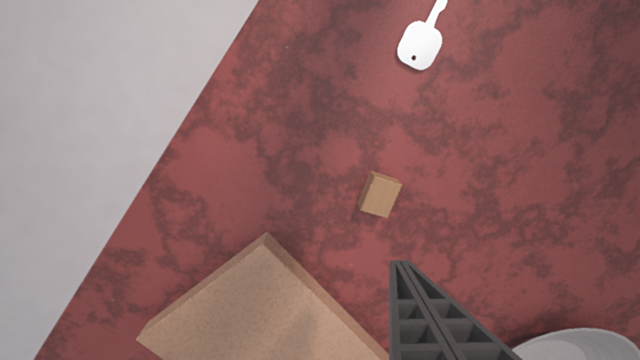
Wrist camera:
What's the distance to the key @ (421, 41) from the camera position? Answer in cm. Format: JSON

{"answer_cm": 18.4}

How far away from the viewer does the box @ (258, 315) sit? Answer in cm. Format: JSON

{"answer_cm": 23.3}

At what distance from the camera does the block @ (379, 194) appear? Answer in cm. Format: JSON

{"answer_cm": 20.6}

Would you say pixel (323, 267) lies more than 30 centimeters from where the camera is? Format: JSON

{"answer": false}

